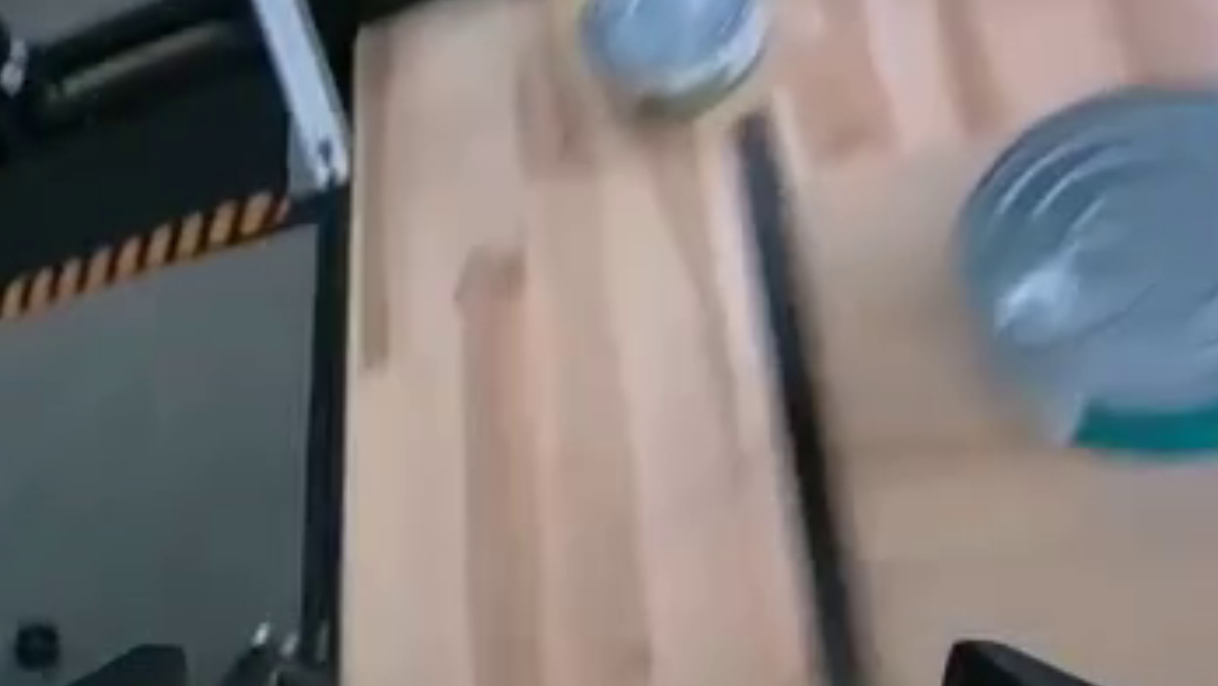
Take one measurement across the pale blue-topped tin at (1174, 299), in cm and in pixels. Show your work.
Physical size: about 8.7 cm
Edges: (1174, 89), (1174, 453)
Size in pixels = 453 - 89 = 364 px
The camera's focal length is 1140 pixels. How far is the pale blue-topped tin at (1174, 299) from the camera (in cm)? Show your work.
Depth = focal length * physical size / size in pixels = 1140 * 8.7 / 364 = 27.2 cm
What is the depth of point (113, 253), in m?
2.008
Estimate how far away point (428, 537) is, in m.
0.523
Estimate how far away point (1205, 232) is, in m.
0.255
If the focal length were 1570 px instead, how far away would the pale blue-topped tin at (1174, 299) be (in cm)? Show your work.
Depth = focal length * physical size / size in pixels = 1570 * 8.7 / 364 = 37.5 cm
